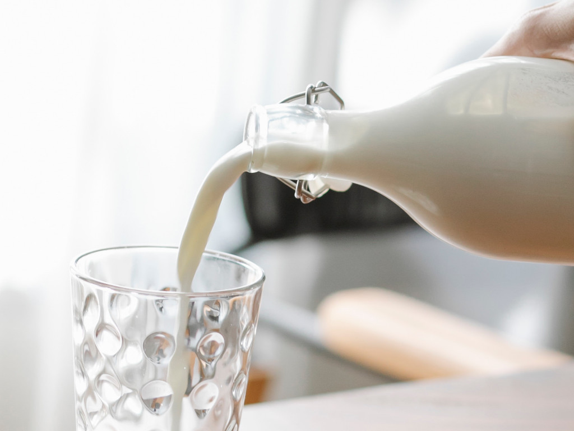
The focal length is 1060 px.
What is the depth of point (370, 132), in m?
0.461
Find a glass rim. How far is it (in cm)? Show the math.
Pixel: (171, 293)
Opposite edges: (70, 269), (264, 280)
Size in pixels = sqrt((264 - 70)^2 + (280 - 269)^2) = 194 px
Actual size: about 7.8 cm
Distance from the camera = focal length * actual size / size in pixels = 1060 * 7.8 / 194 = 42.6 cm
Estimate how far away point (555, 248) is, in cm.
47.8
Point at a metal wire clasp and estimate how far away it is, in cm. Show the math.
Pixel: (309, 99)
Opposite edges: (304, 202), (317, 82)
Size in pixels = sqrt((317 - 304)^2 + (202 - 82)^2) = 121 px
Actual size: about 5.6 cm
Distance from the camera = focal length * actual size / size in pixels = 1060 * 5.6 / 121 = 49.1 cm
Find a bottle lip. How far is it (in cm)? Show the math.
Pixel: (255, 134)
Opposite edges: (254, 172), (257, 104)
Size in pixels = sqrt((257 - 254)^2 + (172 - 104)^2) = 68 px
Actual size: about 2.9 cm
Distance from the camera = focal length * actual size / size in pixels = 1060 * 2.9 / 68 = 45.2 cm
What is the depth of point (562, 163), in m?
0.464
